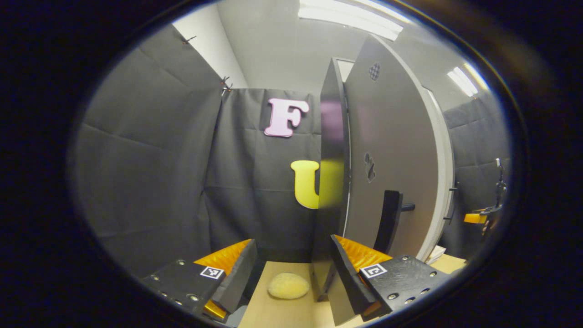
Looking at this photo, what's the depth of the spot at (234, 120), in inches? Roughly is fine.
37 inches
If you measured straight from the spot at (278, 117) to the spot at (198, 90) with a ruler, what would you get, in inches? Roughly is fine.
24 inches
Determine the distance from the spot at (318, 120) to the spot at (350, 269). I need it in inches. Roughly is fine.
41 inches
Along the optical axis, what's the offset from the spot at (354, 141) to the spot at (198, 90), in inches? Roughly is fine.
13 inches
How far away from the viewer does the spot at (350, 269) sit, in inches? Roughly is fine.
3 inches
